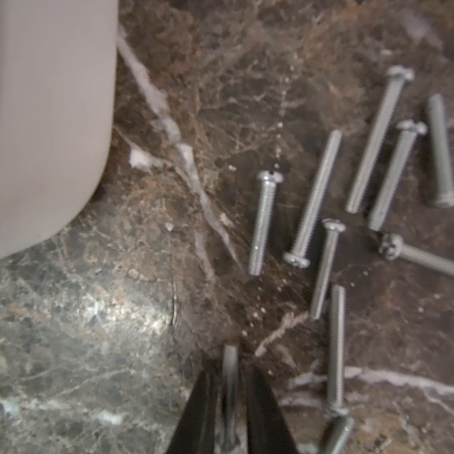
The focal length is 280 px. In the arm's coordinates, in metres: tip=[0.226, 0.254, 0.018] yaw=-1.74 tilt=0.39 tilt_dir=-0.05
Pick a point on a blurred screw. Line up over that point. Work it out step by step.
Blurred screw: at (231, 391)
Spot straight below the gripper: (229, 375)
Error right in the picture ≈ 0.000 m
Error up in the picture ≈ -0.007 m
Picture right, in the arm's axes = (cos(yaw), sin(yaw)) = (cos(-1.74), sin(-1.74)) = (-0.168, -0.986)
Picture up, in the arm's axes = (-sin(yaw), cos(yaw)) = (0.986, -0.168)
Move = error right × picture right + error up × picture up = 0.000 × (-0.168, -0.986) + (-0.007) × (0.986, -0.168) = (-0.007, 0.001) m
New position = tip + move = (0.226, 0.254) + (-0.007, 0.001) = (0.219, 0.255) m
Distance to move = √((-0.007)² + 0.001²) = 0.007 m
Lined up before moving (within 0.02 m)? 0.007 < 0.02, so yes
